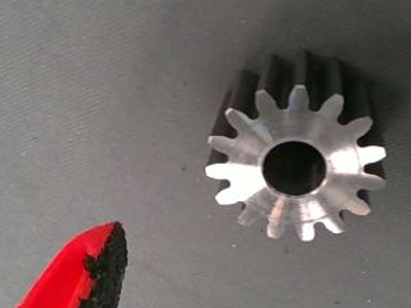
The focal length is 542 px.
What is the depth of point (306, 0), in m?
0.130
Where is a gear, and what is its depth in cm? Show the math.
Pixel: (296, 168)
Edges: (210, 138), (385, 154)
Size in the image = sqrt((385 - 210)^2 + (154 - 138)^2) = 176 px
Real size: about 3.9 cm
Distance = focal length * real size / size in the image = 542 * 3.9 / 176 = 12.0 cm
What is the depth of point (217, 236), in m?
0.165
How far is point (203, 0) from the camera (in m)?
0.133
